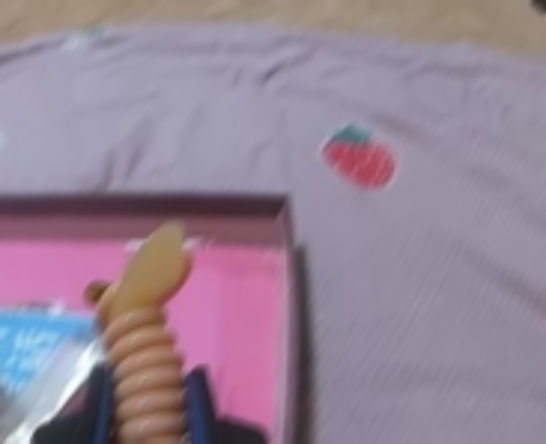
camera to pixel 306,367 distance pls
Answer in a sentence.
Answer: Seen from the camera, pixel 306,367 lies at a depth of 24.3 cm.
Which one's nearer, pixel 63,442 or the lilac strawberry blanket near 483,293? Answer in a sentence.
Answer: Comparing pixel 63,442 and the lilac strawberry blanket near 483,293, the smaller distance from the camera belongs to pixel 63,442.
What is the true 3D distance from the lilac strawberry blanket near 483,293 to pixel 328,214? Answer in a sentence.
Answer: As the crow flies, the lilac strawberry blanket near 483,293 to pixel 328,214 is 11.1 cm.
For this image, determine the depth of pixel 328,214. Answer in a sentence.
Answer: Pixel 328,214 sits 32.6 cm from the camera.
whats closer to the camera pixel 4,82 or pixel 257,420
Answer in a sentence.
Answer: Between pixel 4,82 and pixel 257,420, the lens is nearest to pixel 257,420.
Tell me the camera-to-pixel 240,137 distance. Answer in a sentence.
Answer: Seen from the camera, pixel 240,137 lies at a depth of 38.9 cm.
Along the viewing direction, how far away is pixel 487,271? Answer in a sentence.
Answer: Pixel 487,271 is at a depth of 28.6 cm.
